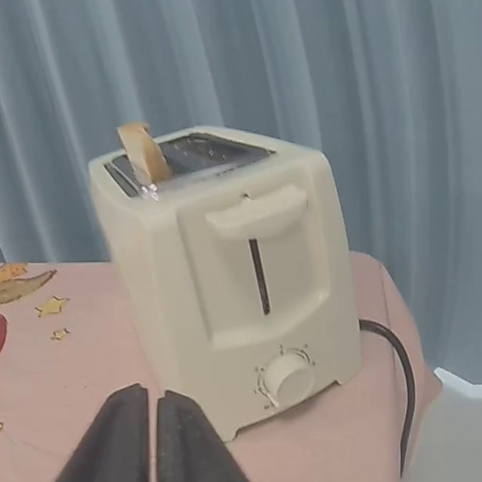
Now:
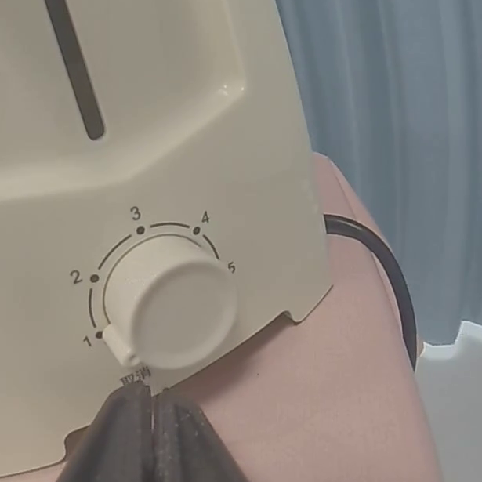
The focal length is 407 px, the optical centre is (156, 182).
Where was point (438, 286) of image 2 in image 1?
[481, 333]
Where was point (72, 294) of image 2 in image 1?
[258, 367]
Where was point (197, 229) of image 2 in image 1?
[308, 340]
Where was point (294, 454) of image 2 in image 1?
[340, 436]
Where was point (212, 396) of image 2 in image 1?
[306, 410]
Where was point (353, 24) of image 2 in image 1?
[418, 102]
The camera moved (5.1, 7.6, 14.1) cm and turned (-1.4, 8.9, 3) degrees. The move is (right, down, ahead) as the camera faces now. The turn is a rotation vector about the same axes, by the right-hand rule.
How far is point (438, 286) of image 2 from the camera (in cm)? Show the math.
In image 1: (481, 333)
Lens distortion: too large to triangulate
Depth ≈ 82.4 cm
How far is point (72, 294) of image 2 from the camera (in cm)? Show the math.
In image 1: (258, 367)
Lens distortion: too large to triangulate
Depth ≈ 9.6 cm
